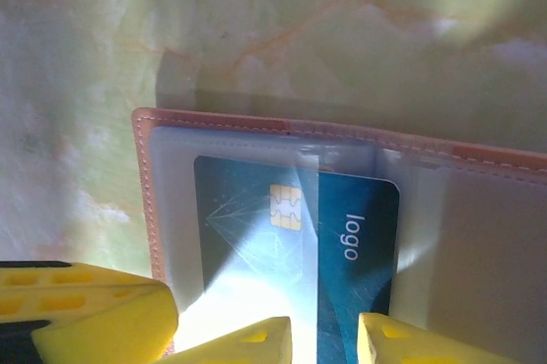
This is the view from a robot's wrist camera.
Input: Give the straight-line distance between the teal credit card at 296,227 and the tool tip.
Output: around 2.7cm
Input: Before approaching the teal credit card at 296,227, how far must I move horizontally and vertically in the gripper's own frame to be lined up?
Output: left: 0.7cm / up: 2.1cm
